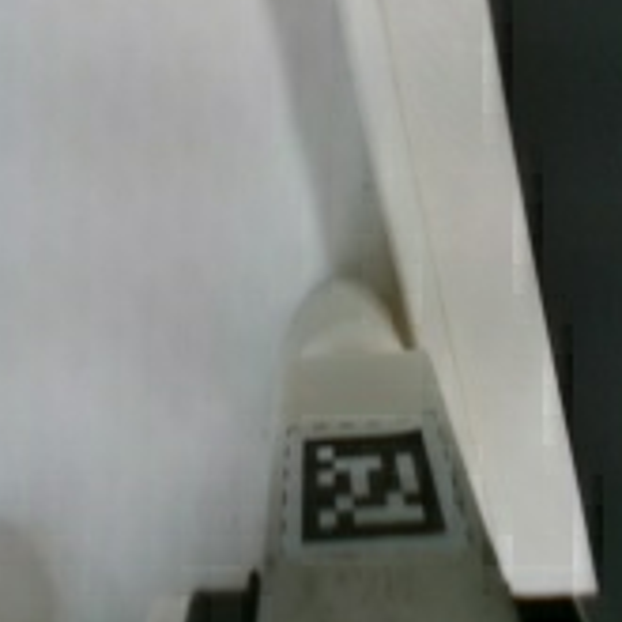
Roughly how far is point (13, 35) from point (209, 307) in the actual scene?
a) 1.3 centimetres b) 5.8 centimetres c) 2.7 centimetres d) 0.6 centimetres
b
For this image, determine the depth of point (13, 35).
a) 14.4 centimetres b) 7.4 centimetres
a
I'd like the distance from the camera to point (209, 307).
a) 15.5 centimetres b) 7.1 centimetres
a
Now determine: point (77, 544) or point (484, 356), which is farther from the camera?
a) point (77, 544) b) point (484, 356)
a
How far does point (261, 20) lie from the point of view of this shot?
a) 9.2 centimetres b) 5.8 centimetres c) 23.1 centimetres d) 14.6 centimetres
d
